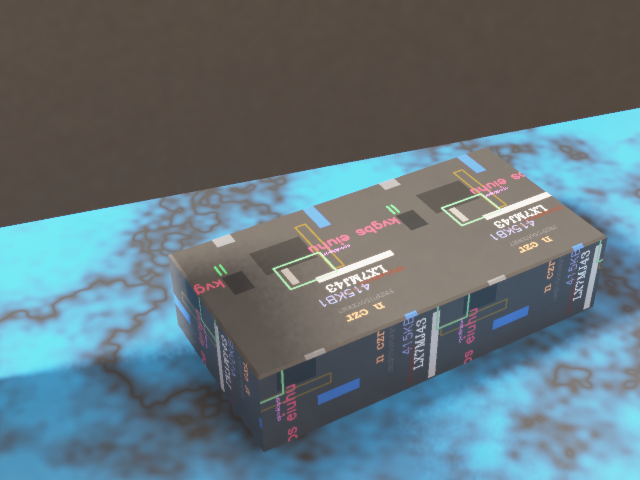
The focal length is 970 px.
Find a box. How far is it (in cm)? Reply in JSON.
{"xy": [380, 290], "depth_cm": 30.7}
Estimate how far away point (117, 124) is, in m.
0.650
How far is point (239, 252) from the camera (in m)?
0.324
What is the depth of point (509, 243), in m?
0.326
